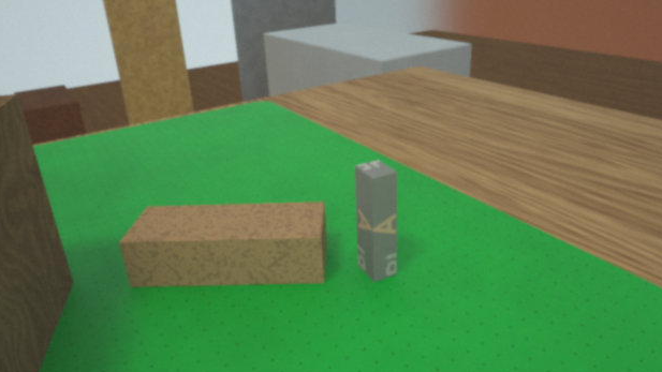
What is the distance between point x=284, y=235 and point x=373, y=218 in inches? 1.9 in
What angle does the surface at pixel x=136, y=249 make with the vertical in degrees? 0°
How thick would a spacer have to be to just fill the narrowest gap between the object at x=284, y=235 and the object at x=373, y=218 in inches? 0.8 in
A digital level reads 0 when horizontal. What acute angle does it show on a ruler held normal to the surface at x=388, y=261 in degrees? 0°
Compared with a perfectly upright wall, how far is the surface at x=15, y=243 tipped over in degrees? 0°
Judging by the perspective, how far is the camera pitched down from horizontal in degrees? 25°
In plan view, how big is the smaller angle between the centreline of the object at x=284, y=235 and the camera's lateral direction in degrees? 2°
